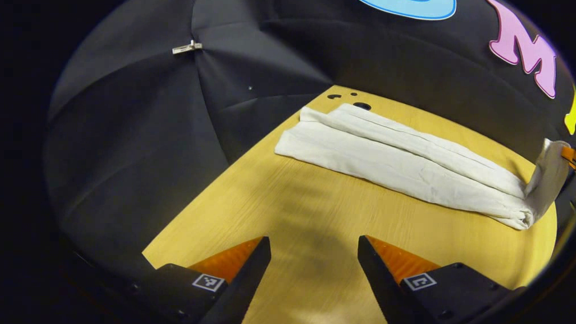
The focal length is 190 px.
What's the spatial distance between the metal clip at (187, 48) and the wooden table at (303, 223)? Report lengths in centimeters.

roughly 64.2 centimeters

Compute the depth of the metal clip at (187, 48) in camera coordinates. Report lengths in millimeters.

roughly 412 millimeters

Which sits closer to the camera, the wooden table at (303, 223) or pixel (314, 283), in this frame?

pixel (314, 283)

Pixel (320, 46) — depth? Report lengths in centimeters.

roughly 46.2 centimeters

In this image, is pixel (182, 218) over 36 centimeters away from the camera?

nope

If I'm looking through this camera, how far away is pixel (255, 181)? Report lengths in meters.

roughly 0.301 meters

